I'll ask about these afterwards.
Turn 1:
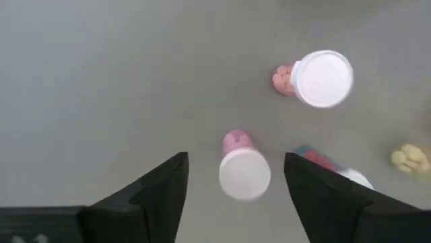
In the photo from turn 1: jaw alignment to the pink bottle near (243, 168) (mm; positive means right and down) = (+3, +5)
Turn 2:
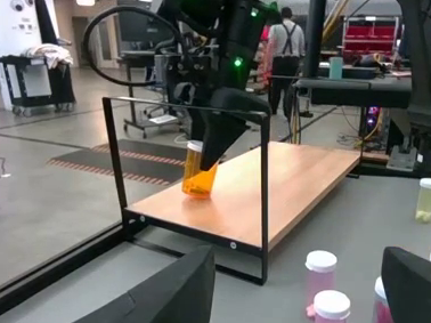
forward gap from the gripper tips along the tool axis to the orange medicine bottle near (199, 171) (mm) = 371
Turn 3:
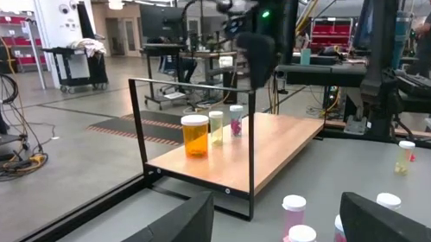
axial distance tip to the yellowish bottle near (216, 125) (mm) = 419
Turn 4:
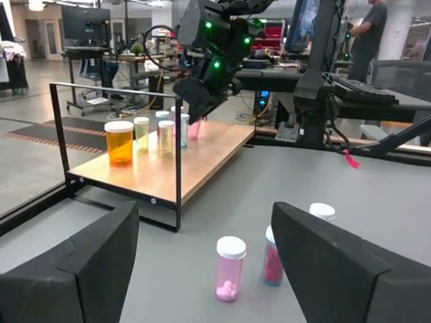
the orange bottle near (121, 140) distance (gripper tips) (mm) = 388
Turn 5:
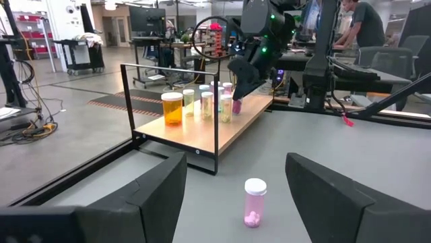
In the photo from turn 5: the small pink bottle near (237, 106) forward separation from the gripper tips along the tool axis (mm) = 435
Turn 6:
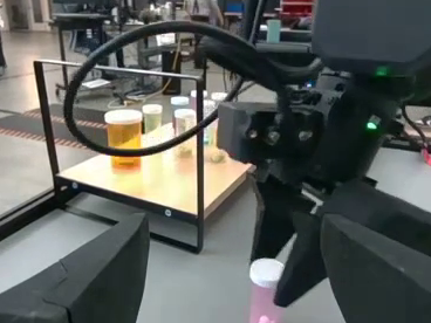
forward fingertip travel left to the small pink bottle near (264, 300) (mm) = 134
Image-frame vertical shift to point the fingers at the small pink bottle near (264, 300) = down
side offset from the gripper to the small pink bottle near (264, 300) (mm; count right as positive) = +35
